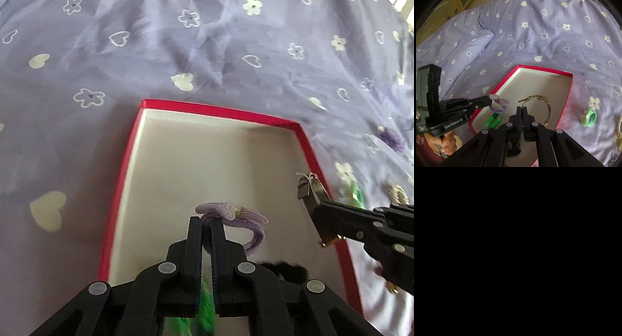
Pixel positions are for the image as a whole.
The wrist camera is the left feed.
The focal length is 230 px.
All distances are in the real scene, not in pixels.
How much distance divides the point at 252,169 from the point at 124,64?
0.244 meters

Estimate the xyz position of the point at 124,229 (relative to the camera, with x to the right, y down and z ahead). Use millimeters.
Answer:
(-70, 52, 177)

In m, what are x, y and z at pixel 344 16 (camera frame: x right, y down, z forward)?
(0.341, -0.376, 0.386)

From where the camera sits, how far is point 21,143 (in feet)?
0.599

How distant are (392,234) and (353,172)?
0.779 feet

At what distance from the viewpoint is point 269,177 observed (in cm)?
25.1

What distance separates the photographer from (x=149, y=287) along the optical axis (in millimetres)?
68

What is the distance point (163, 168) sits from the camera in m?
0.228

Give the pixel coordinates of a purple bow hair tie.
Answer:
(241,219)

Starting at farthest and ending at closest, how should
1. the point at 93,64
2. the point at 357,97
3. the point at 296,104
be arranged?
the point at 357,97 > the point at 296,104 > the point at 93,64

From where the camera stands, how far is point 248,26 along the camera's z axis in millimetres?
392

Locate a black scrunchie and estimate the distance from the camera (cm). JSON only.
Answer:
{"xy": [288, 270], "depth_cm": 16.7}

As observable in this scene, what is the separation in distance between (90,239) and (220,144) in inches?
6.94

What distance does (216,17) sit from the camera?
372mm

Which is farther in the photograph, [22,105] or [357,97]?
[357,97]

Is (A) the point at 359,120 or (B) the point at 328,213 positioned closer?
(B) the point at 328,213

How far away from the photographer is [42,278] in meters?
0.123

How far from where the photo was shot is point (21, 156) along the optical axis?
175mm

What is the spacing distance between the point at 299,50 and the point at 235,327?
0.518 m

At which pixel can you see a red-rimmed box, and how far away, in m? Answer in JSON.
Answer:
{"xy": [127, 164], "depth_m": 0.201}
